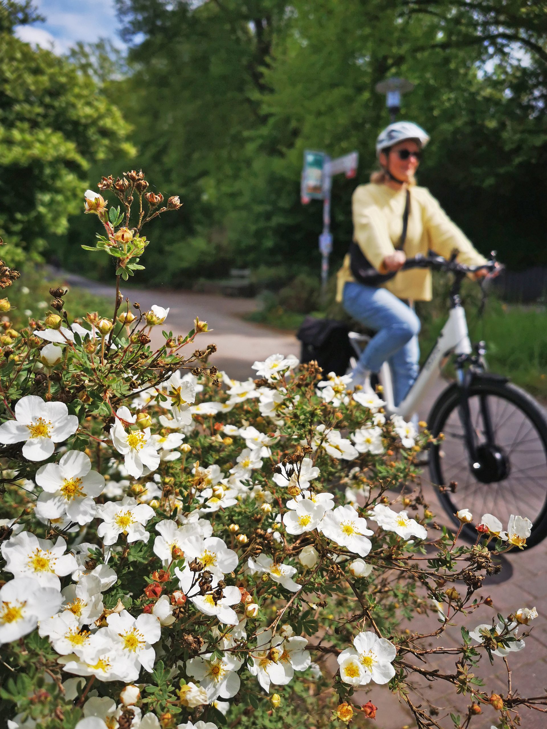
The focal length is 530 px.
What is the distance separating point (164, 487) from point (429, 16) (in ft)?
30.0

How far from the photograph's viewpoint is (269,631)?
1046mm

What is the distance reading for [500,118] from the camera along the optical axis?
11.6 meters

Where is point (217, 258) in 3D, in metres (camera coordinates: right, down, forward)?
(-2.26, -4.32, 21.72)

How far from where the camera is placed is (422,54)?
29.1 ft

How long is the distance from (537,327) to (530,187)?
8.39 metres

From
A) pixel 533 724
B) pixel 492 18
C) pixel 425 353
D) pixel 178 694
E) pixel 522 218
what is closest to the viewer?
pixel 178 694

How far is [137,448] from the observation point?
104 centimetres

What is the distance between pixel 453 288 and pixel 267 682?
2.31 metres

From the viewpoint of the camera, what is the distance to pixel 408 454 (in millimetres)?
1577

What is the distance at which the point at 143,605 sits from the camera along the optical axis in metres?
1.02

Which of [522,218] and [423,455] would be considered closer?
[423,455]

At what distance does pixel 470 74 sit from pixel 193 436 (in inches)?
433

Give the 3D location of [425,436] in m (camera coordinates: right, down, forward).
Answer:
(0.51, 0.24, 1.78)

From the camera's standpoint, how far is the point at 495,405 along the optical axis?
8.82 feet

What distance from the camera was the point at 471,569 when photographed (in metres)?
1.08

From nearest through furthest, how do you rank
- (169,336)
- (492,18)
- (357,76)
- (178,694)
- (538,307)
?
(178,694) → (169,336) → (492,18) → (538,307) → (357,76)

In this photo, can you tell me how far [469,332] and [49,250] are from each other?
17.2 metres

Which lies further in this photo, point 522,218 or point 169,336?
point 522,218

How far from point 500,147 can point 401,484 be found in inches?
521

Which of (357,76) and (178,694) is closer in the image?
(178,694)

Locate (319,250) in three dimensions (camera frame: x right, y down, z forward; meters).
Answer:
(1.29, -3.22, 15.02)

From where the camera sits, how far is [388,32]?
25.6ft
